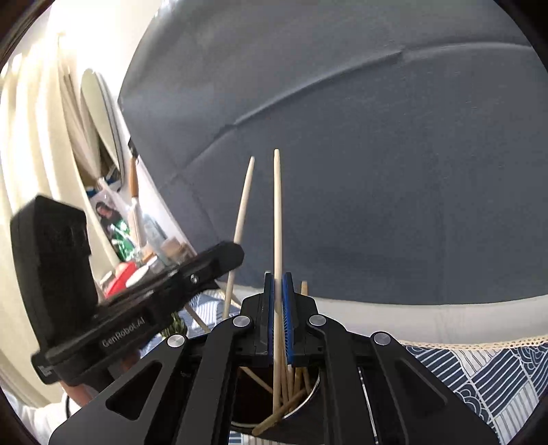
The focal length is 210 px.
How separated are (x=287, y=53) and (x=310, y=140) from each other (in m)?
0.096

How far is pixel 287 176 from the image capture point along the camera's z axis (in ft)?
0.803

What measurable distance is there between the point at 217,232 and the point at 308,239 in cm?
21.4

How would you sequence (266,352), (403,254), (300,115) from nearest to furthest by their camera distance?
1. (266,352)
2. (300,115)
3. (403,254)

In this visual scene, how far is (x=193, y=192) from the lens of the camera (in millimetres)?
393

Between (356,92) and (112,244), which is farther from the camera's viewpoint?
(112,244)

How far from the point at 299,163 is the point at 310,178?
2.1cm

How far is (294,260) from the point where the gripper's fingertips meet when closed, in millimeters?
209

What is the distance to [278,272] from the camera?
0.122 m

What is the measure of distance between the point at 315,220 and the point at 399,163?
127mm

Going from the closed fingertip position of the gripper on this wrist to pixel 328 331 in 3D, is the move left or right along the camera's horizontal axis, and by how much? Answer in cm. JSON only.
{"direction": "right", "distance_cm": 2.0}

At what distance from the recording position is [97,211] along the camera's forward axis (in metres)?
0.845

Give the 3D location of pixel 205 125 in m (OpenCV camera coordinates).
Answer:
(-0.097, -0.148, 0.268)

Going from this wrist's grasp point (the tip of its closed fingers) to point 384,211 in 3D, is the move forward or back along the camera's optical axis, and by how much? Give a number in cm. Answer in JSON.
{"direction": "forward", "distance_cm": 6.8}

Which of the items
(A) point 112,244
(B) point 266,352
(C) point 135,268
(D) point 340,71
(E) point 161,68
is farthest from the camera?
(A) point 112,244

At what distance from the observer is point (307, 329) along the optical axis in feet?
0.252

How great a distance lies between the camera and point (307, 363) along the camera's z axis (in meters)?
0.066

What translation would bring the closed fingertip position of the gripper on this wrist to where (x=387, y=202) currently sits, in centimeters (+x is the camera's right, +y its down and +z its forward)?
(11.6, -6.2, 6.1)

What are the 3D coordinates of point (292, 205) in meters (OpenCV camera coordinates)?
(0.026, -0.028, 0.267)

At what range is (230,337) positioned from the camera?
68 millimetres

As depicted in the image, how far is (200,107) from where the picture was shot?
254 mm

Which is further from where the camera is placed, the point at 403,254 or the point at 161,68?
the point at 161,68

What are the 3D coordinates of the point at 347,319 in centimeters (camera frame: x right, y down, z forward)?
(12.2, 14.8, 30.4)

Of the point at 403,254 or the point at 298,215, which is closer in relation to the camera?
the point at 403,254

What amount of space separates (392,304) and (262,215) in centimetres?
24.3

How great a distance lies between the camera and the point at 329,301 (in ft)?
1.142

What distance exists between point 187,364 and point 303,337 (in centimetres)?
4.5
